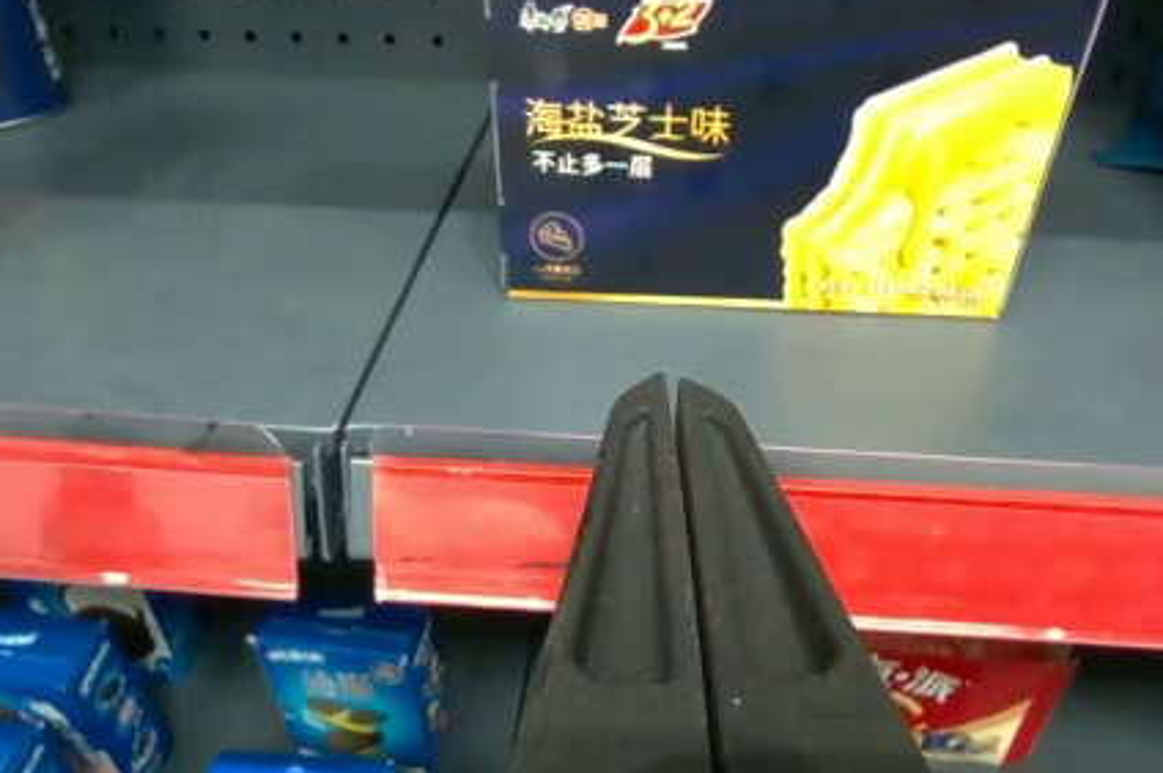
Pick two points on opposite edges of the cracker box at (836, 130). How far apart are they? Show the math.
Physical size ~ 16.3 cm
Endpoints: (495, 130), (1060, 130)
Size in pixels = 1060 - 495 = 565 px
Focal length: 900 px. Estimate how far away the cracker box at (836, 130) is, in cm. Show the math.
Depth = focal length * physical size / size in pixels = 900 * 16.3 / 565 = 26.0 cm
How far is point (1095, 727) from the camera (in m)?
0.63
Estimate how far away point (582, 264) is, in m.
0.29
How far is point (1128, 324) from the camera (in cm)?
29.1
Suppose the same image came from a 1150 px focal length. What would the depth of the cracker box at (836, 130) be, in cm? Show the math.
Depth = focal length * physical size / size in pixels = 1150 * 16.3 / 565 = 33.2 cm
